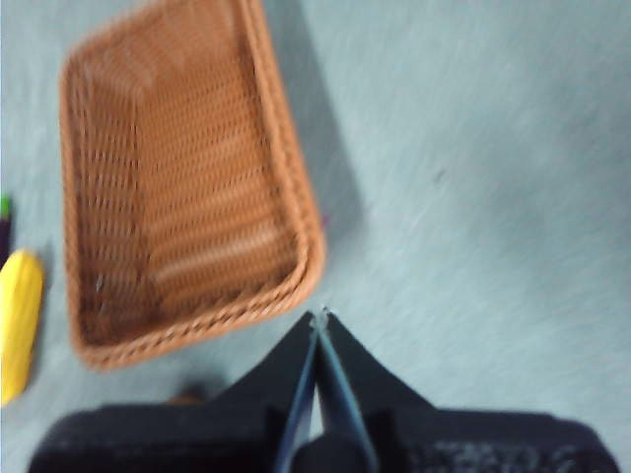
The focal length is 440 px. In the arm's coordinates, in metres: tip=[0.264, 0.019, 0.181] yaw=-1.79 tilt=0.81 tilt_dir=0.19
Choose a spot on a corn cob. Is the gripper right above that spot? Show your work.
Corn cob: at (18, 319)
Going straight down, the gripper lands at: (423, 364)
Gap right in the picture ≈ -0.333 m
Gap up in the picture ≈ 0.038 m
Picture right, in the arm's axes = (cos(yaw), sin(yaw)) = (cos(-1.79), sin(-1.79)) = (-0.217, -0.976)
Picture up, in the arm's axes = (-sin(yaw), cos(yaw)) = (0.976, -0.217)
Move = gap right · picture right + gap up · picture up = -0.333 · (-0.217, -0.976) + 0.038 · (0.976, -0.217) = (0.109, 0.317) m
Target = tip + move = (0.264, 0.019) + (0.109, 0.317) = (0.373, 0.336) m
Distance to move = √(0.109² + 0.317²) = 0.335 m
Lined up (within 0.02 m)? 0.335 ≥ 0.02, so no
